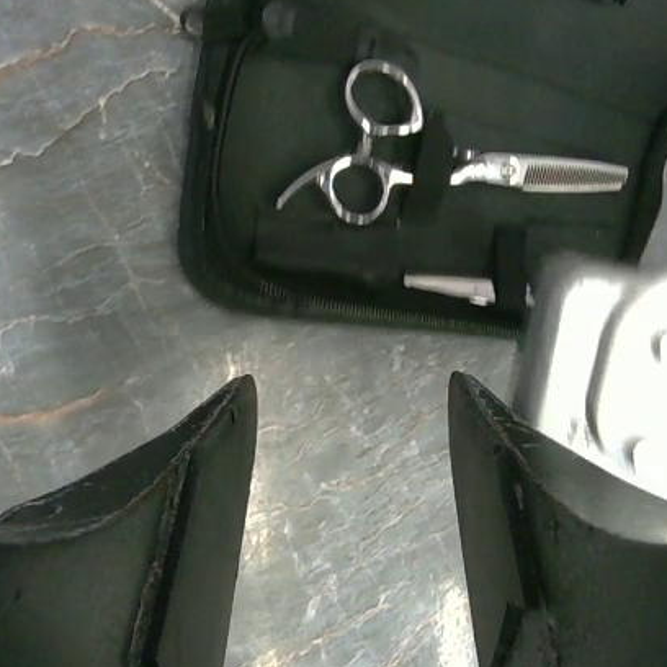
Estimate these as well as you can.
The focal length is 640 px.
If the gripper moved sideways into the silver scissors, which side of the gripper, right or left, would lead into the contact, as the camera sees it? right
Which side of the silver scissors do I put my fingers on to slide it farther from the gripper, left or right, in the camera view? left
